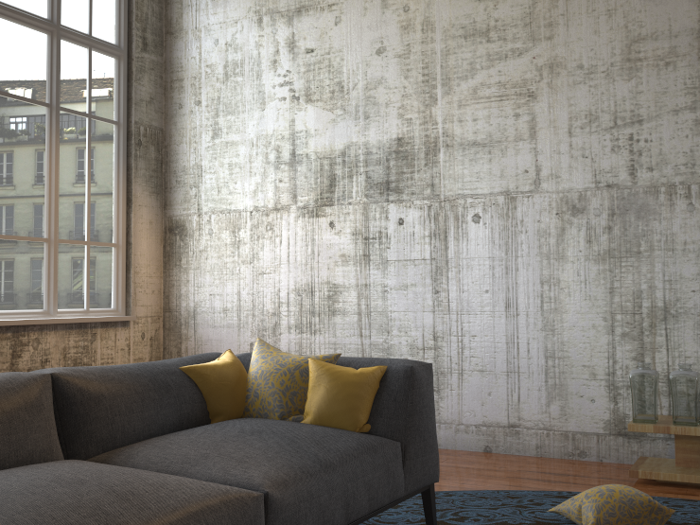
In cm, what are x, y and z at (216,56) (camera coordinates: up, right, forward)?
(180, -117, 727)

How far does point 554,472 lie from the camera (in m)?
5.38

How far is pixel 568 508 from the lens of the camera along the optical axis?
4.10 m

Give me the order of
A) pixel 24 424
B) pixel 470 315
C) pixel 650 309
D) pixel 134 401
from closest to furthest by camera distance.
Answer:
pixel 24 424
pixel 134 401
pixel 650 309
pixel 470 315

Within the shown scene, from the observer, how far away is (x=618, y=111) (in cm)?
574

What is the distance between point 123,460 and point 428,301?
11.7 feet

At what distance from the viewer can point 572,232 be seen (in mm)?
5846

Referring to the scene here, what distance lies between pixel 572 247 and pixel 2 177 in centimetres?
408

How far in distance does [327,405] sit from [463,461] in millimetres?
2406

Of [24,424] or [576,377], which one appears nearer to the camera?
[24,424]

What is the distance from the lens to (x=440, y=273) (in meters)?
6.28

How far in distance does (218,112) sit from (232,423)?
14.2 feet

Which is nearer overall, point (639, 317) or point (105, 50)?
point (639, 317)

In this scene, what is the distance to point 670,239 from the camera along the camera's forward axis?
18.2 feet

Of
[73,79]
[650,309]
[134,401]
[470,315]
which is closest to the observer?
[134,401]

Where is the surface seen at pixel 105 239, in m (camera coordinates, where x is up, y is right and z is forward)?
(0.19, -2.03, 6.92)

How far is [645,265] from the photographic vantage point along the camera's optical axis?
5625 mm

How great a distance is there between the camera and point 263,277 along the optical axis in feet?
22.9

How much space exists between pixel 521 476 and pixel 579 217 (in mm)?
1817

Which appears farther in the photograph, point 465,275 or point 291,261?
point 291,261

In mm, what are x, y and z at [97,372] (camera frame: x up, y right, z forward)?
(-447, -1026, 3405)

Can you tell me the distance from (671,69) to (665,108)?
0.26 meters

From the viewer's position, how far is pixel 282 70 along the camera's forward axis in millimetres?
6960
